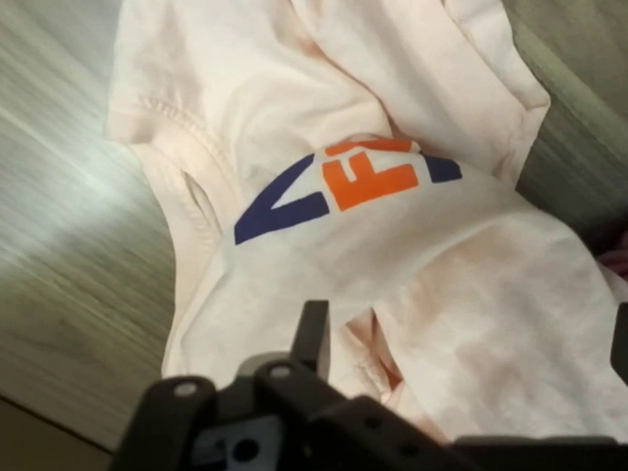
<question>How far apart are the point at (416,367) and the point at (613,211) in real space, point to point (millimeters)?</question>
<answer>Around 124 millimeters, point to point.</answer>
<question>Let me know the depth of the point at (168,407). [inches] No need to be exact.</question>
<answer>The depth is 4 inches.</answer>
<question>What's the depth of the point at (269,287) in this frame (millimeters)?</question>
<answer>202 millimeters.</answer>
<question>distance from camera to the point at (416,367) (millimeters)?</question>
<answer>Looks like 202 millimeters.</answer>
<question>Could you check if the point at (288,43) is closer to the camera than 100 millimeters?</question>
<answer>no</answer>
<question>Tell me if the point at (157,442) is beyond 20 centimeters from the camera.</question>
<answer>no</answer>
